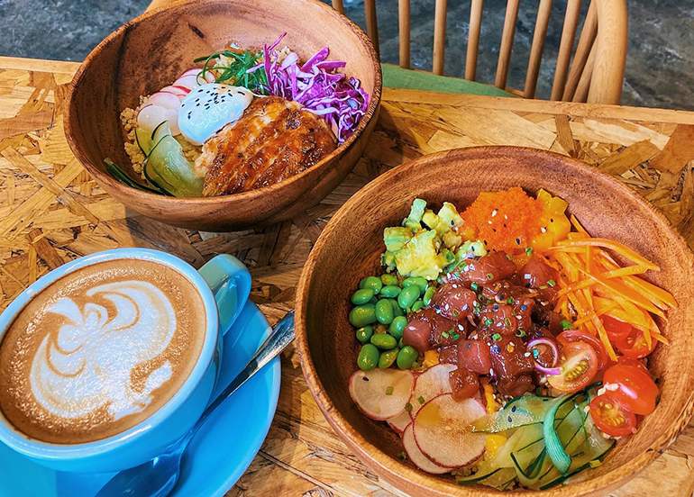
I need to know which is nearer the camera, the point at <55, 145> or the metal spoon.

The metal spoon

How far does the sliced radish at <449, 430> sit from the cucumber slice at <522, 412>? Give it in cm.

3.4 cm

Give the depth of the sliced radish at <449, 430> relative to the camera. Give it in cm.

43.6 cm

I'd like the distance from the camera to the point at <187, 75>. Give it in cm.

60.7 cm

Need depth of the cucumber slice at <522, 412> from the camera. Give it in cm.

43.9 cm

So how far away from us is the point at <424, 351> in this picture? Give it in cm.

47.2 cm

